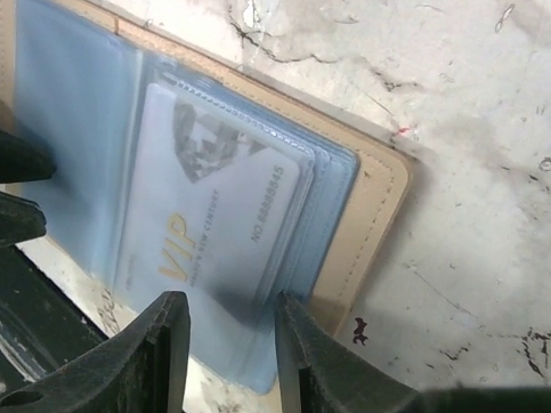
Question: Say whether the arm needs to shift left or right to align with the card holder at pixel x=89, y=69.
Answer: Left

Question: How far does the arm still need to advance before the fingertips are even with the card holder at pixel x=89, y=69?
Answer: 0.067 m

